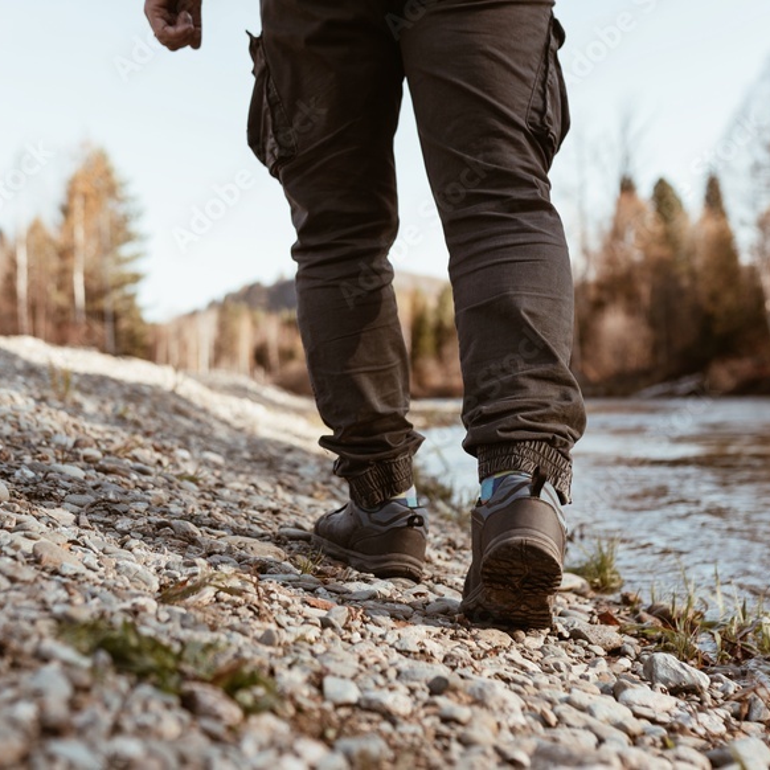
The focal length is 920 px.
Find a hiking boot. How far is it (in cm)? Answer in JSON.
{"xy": [515, 556], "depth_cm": 88.6}
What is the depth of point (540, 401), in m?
0.92
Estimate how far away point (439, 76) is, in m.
0.97
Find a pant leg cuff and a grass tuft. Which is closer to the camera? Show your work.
Pant leg cuff: pixel (528, 463), depth ≈ 91.6 cm
Grass tuft: pixel (173, 663), depth ≈ 69.6 cm
Compare the depths: 69.6 < 91.6
Closer to the camera: grass tuft
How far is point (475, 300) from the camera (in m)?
0.96
